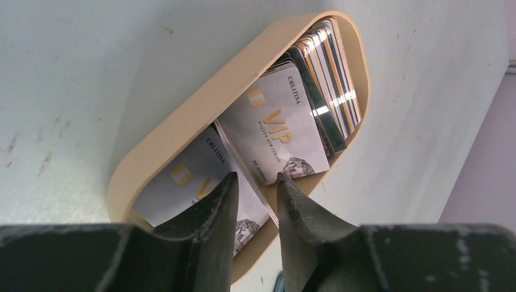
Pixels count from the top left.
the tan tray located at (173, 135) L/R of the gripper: left
